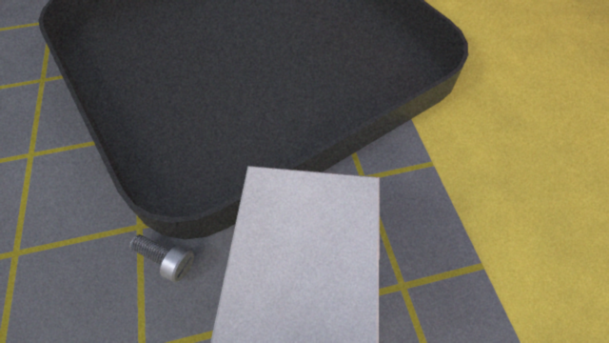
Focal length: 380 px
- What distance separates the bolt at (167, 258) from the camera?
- About 16.6 centimetres from the camera.
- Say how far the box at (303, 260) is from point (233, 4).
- Estimated: 21.7 centimetres.
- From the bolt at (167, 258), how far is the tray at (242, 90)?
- Around 11.2 centimetres, point to point.
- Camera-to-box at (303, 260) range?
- Roughly 12.6 centimetres.
